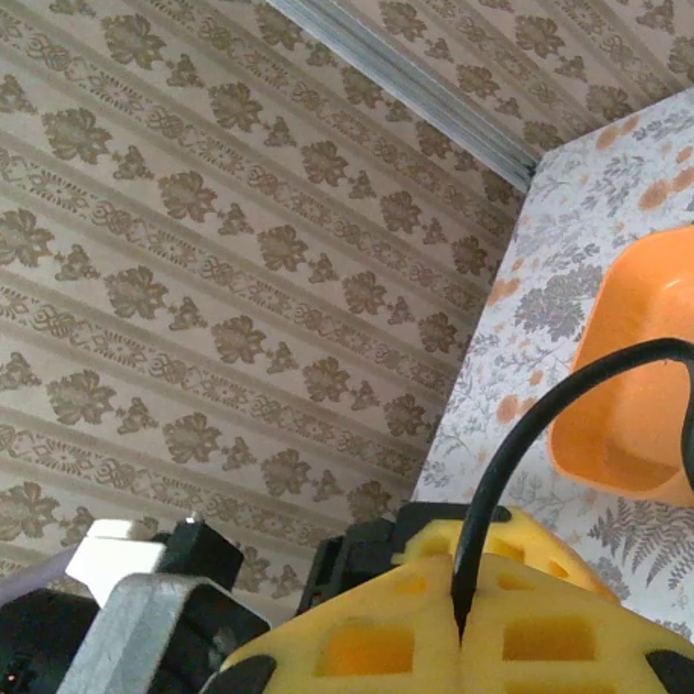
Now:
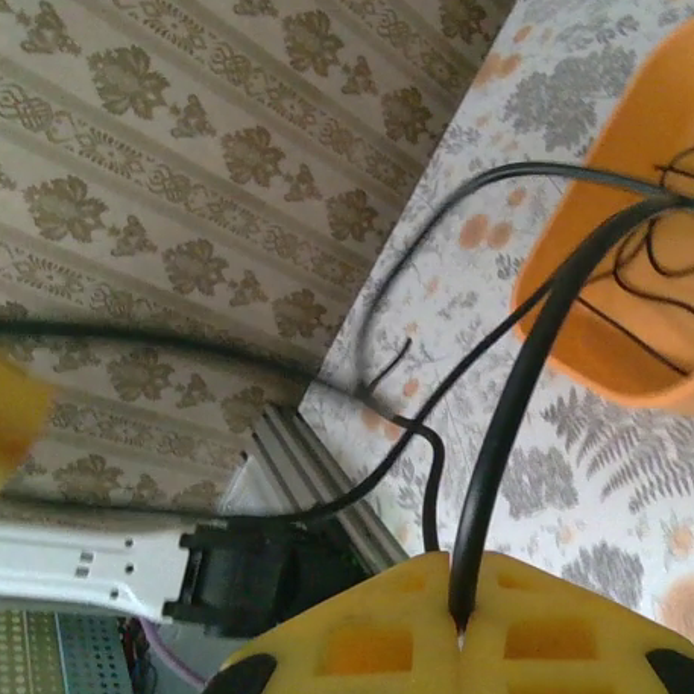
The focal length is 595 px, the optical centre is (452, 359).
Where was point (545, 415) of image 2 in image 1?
[591, 534]
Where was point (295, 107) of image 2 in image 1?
[355, 339]
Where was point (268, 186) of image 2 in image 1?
[338, 400]
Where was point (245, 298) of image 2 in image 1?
[325, 493]
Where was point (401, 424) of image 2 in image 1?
hidden
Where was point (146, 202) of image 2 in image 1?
[249, 425]
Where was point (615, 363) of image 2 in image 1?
[634, 481]
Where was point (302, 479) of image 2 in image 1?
hidden
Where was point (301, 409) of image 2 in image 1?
hidden
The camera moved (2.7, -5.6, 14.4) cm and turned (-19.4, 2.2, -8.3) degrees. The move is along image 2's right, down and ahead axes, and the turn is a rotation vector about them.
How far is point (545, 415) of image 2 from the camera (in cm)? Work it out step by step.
Match in image 1: (591, 534)
Lens distortion: small
Corrected for the turn = (591, 534) rotated by (19.4, -2.2, 8.3) degrees = (550, 343)
Parallax in y = 343 - 415 = -72 px
Pixels from centre = 343 - 359 = -16 px
Depth = (focal length · move down - pixels from centre · move ahead) / parallax = (595 · (-5.6) - (-16) · 14.4) / (-72) = (-3332 - (-230.4)) / (-72) = -3101.6 / (-72) = 43.1 cm
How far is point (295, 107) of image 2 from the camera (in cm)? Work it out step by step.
Match in image 1: (355, 339)
Lens distortion: small
Corrected for the turn = (355, 339) rotated by (19.4, -2.2, 8.3) degrees = (343, 109)
Parallax in x = 343 - 295 = 48 px
Pixels from centre = 343 - 452 = -109 px
Depth = (focal length · move right - pixels from centre · move ahead) / parallax = (595 · 2.7 - (-109) · 14.4) / 48 = (1606.5 - (-1569.6)) / 48 = 3176.1 / 48 = 66.2 cm
